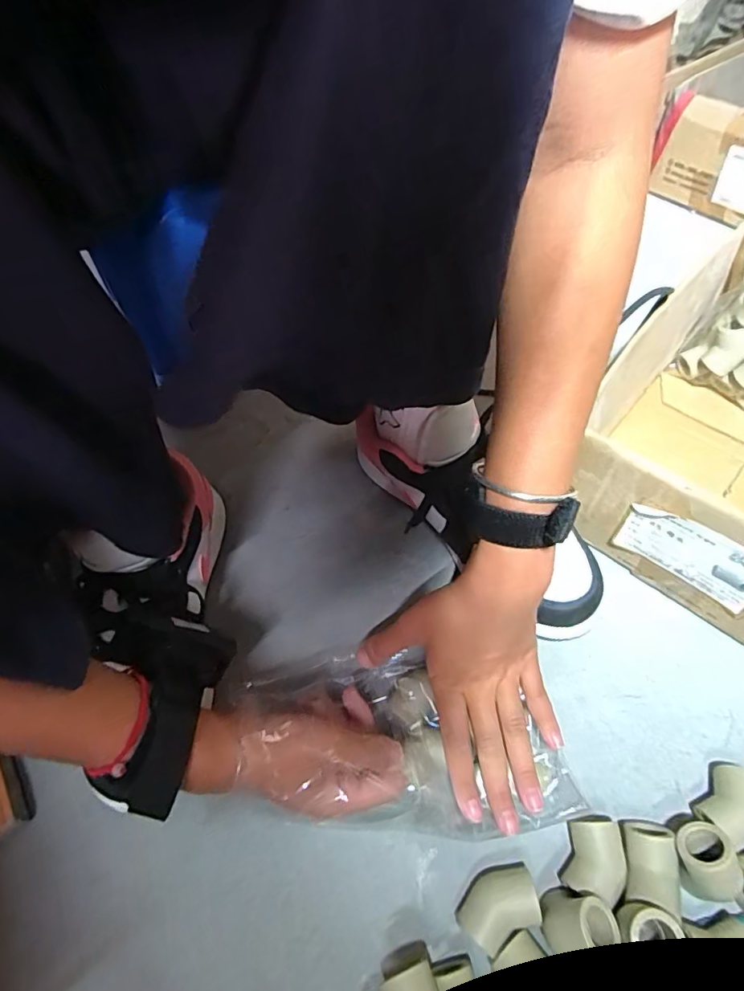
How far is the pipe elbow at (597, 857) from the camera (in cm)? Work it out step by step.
Endpoints: (607, 817), (608, 907)
Actual span ≈ 5.4 cm
Apparent span = √((608 - 607)² + (907 - 817)²) = 90 px
Focal length ≈ 510 px
Distance = focal length × actual span / apparent span = 510 × 5.4 / 90 = 30.6 cm
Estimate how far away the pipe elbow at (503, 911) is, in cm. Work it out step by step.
Endpoints: (460, 929), (531, 878)
Actual span ≈ 5.1 cm
Apparent span = √((531 - 460)² + (929 - 878)²) = 87 px
Distance = focal length × actual span / apparent span = 510 × 5.1 / 87 = 29.9 cm
